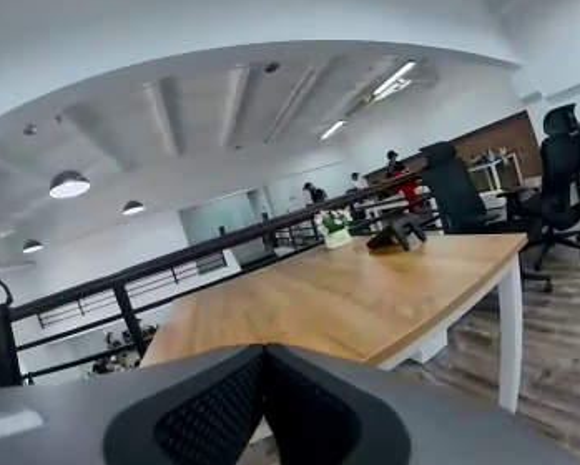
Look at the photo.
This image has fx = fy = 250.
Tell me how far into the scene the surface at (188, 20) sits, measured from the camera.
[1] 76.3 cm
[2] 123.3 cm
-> 2
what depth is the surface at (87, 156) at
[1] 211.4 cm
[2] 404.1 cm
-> 2
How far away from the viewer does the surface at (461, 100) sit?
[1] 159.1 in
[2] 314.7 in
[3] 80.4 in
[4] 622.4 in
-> 1
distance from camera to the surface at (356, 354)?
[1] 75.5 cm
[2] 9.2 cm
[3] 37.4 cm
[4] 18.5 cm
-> 3
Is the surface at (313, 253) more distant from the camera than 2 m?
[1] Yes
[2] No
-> 2
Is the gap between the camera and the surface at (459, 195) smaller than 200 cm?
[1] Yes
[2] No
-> 1
